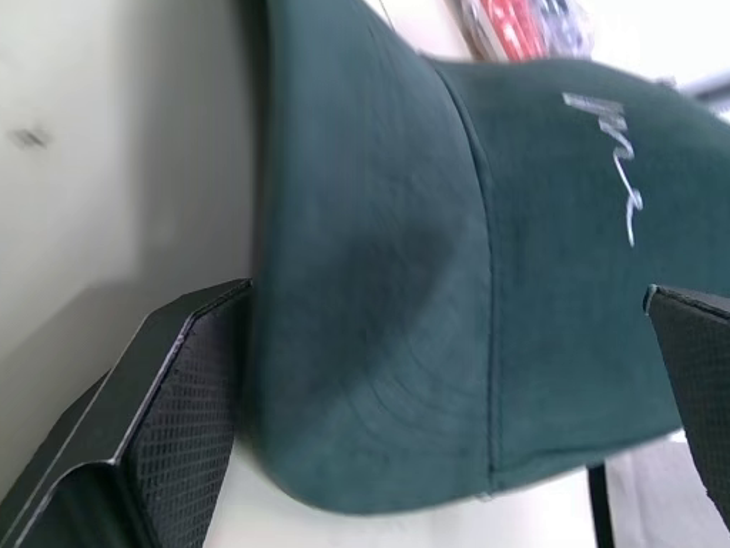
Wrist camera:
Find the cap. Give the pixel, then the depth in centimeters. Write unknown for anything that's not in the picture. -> (509, 250), 14.5 centimeters
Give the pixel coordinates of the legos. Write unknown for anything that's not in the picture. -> unknown
